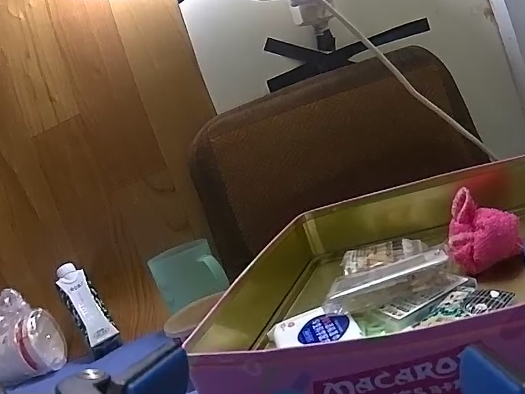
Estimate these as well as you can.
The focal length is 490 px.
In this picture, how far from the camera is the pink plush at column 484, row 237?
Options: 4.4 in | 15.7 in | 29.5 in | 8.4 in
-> 15.7 in
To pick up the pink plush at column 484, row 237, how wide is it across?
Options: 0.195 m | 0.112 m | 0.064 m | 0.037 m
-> 0.064 m
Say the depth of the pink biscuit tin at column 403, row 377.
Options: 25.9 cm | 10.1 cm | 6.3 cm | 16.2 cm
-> 25.9 cm
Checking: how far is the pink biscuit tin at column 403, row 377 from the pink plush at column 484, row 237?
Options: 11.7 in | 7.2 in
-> 7.2 in
